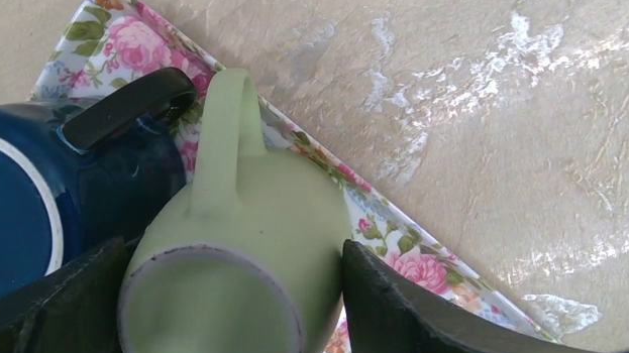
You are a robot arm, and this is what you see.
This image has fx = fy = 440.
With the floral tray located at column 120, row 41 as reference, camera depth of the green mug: closer.
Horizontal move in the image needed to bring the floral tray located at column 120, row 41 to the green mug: right.
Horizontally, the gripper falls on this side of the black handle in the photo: right
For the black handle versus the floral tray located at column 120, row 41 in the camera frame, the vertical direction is down.
